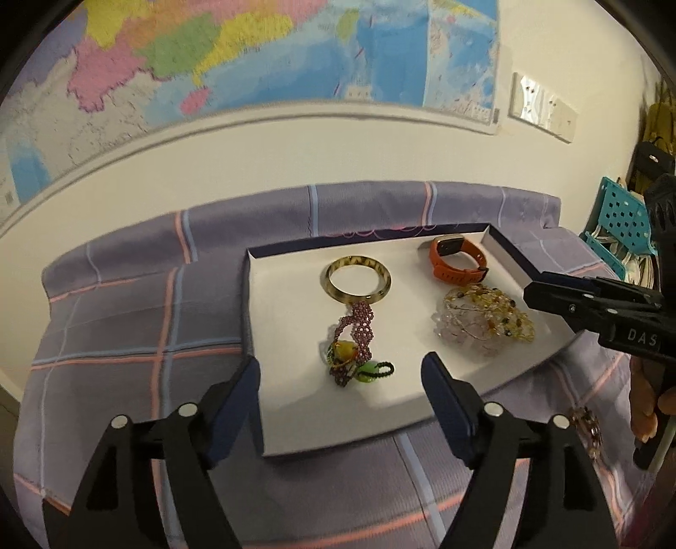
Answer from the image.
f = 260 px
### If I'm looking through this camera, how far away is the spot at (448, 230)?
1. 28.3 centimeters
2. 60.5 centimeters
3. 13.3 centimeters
1.

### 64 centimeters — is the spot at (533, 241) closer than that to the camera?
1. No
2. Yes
2.

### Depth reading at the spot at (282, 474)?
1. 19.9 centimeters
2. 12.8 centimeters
2.

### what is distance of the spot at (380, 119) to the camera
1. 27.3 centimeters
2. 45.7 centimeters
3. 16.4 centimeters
1.

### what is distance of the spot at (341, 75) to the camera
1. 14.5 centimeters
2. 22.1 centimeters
2.

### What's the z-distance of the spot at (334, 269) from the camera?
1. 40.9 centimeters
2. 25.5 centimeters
2.

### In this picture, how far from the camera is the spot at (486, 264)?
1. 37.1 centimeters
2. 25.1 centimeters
2.

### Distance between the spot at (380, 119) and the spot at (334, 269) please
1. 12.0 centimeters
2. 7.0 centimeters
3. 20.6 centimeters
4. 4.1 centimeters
3.

